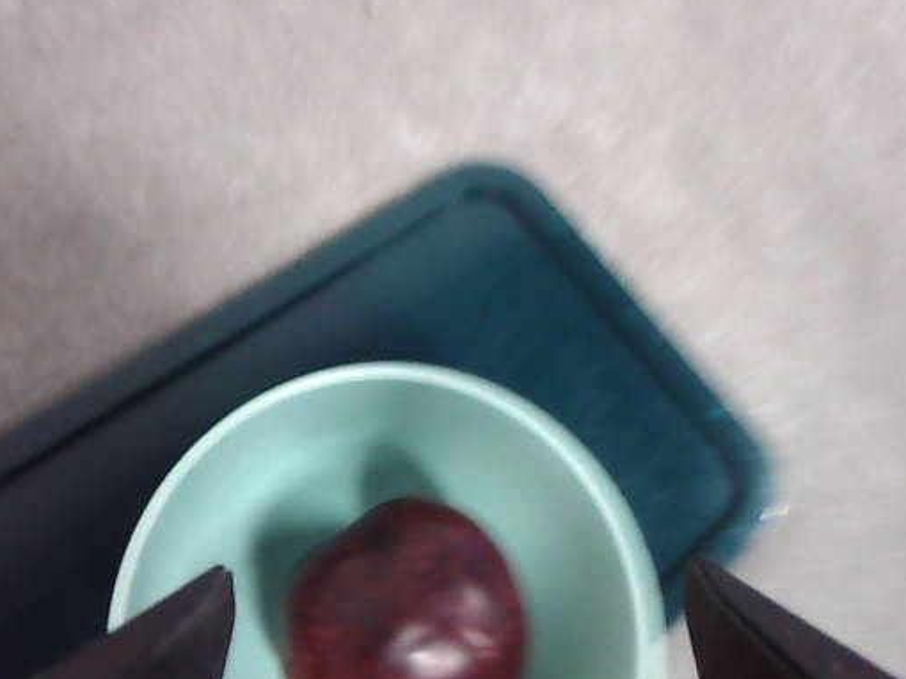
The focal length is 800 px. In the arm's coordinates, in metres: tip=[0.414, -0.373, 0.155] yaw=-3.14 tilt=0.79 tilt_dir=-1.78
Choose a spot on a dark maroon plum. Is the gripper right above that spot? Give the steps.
Dark maroon plum: at (407, 630)
Spot straight below the gripper: (410, 634)
Gap right in the picture ≈ -0.001 m
Gap up in the picture ≈ 0.001 m
Picture right, in the arm's axes = (cos(yaw), sin(yaw)) = (cos(-3.14), sin(-3.14)) = (-1.000, -0.002)
Picture up, in the arm's axes = (-sin(yaw), cos(yaw)) = (0.002, -1.000)
Move = gap right · picture right + gap up · picture up = -0.001 · (-1.000, -0.002) + 0.001 · (0.002, -1.000) = (0.001, -0.001) m
Target = tip + move = (0.414, -0.373) + (0.001, -0.001) = (0.415, -0.374) m
Length of the move = √(0.001² + (-0.001)²) = 0.001 m
Lined up (within 0.02 m)? 0.001 < 0.02, so yes
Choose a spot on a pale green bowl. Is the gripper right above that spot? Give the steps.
Pale green bowl: at (349, 438)
Spot straight below the gripper: (410, 634)
Gap right in the picture ≈ -0.015 m
Gap up in the picture ≈ 0.054 m
Picture right, in the arm's axes = (cos(yaw), sin(yaw)) = (cos(-3.14), sin(-3.14)) = (-1.000, -0.002)
Picture up, in the arm's axes = (-sin(yaw), cos(yaw)) = (0.002, -1.000)
Move = gap right · picture right + gap up · picture up = -0.015 · (-1.000, -0.002) + 0.054 · (0.002, -1.000) = (0.015, -0.054) m
Target = tip + move = (0.414, -0.373) + (0.015, -0.054) = (0.429, -0.427) m
Length of the move = √(0.015² + (-0.054)²) = 0.056 m
Lined up (within 0.02 m)? 0.056 ≥ 0.02, so no
